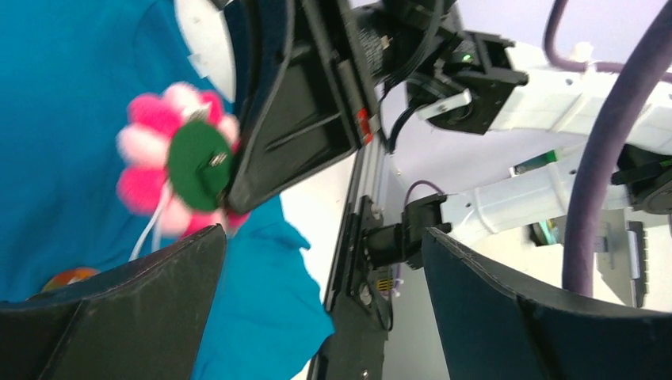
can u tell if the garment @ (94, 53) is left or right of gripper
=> Left.
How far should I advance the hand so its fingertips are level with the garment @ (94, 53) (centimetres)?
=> 17.1 cm.
